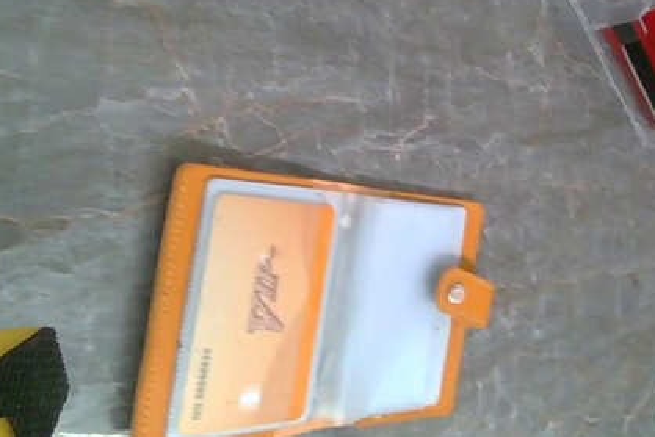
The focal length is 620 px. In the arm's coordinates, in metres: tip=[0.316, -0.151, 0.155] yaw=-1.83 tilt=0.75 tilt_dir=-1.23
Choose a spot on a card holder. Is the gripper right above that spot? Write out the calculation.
Card holder: pixel (317, 303)
Where the gripper would land: (108, 220)
Error right in the image ≈ 0.075 m
Error up in the image ≈ -0.042 m
Image right, in the arm's axes = (cos(yaw), sin(yaw)) = (cos(-1.83), sin(-1.83)) = (-0.256, -0.967)
Image up, in the arm's axes = (-sin(yaw), cos(yaw)) = (0.967, -0.256)
Move = error right * image right + error up * image up = 0.075 * (-0.256, -0.967) + (-0.042) * (0.967, -0.256) = (-0.060, -0.062) m
Target = tip + move = (0.316, -0.151) + (-0.060, -0.062) = (0.256, -0.213) m
Distance to move = sqrt((-0.060)^2 + (-0.062)^2) = 0.086 m
Lined up (within 0.02 m)? 0.086 >= 0.02, so no
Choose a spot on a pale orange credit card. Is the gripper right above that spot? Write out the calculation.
Pale orange credit card: pixel (246, 357)
Where the gripper would land: (108, 220)
Error right in the image ≈ 0.043 m
Error up in the image ≈ -0.056 m
Image right, in the arm's axes = (cos(yaw), sin(yaw)) = (cos(-1.83), sin(-1.83)) = (-0.256, -0.967)
Image up, in the arm's axes = (-sin(yaw), cos(yaw)) = (0.967, -0.256)
Move = error right * image right + error up * image up = 0.043 * (-0.256, -0.967) + (-0.056) * (0.967, -0.256) = (-0.065, -0.027) m
Target = tip + move = (0.316, -0.151) + (-0.065, -0.027) = (0.251, -0.178) m
Distance to move = sqrt((-0.065)^2 + (-0.027)^2) = 0.070 m
Lined up (within 0.02 m)? 0.070 >= 0.02, so no
